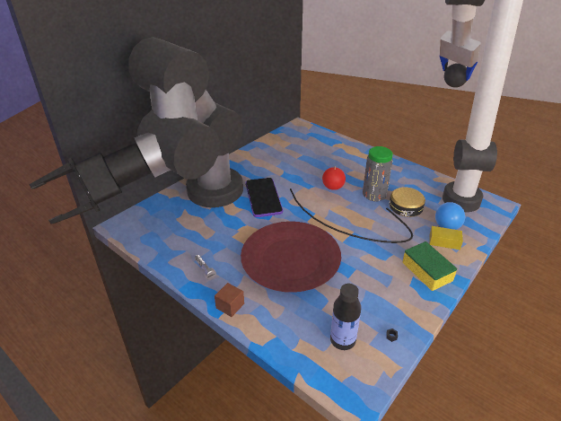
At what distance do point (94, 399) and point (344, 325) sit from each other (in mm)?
1185

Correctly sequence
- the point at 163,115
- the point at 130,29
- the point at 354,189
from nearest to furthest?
the point at 163,115 < the point at 130,29 < the point at 354,189

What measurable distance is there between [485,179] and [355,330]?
2148mm

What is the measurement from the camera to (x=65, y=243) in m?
2.174

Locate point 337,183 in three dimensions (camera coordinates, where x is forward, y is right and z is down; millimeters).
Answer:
(1134, 145, -69)

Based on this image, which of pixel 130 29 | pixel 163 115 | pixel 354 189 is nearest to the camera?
pixel 163 115

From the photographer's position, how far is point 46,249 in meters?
2.141

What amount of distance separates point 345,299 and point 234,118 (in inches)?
19.76

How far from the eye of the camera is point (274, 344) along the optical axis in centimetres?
80.5

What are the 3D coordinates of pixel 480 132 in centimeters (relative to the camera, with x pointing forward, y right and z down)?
(98.7, 45.5, -17.7)

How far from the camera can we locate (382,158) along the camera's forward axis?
1046mm

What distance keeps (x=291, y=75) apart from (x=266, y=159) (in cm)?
29.6

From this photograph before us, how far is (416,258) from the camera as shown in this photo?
0.917m

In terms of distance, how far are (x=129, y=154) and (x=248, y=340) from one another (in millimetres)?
401

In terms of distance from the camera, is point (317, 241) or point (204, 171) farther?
point (317, 241)

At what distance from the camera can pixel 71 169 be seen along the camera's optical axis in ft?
2.718

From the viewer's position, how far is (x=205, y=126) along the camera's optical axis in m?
0.832

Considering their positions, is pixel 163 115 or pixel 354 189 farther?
pixel 354 189

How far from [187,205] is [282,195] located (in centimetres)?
23.9

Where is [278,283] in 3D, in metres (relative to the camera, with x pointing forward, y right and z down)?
(0.902, -0.003, 0.145)

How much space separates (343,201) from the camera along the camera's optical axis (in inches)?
44.47

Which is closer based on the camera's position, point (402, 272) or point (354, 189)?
point (402, 272)

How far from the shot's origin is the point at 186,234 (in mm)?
1034
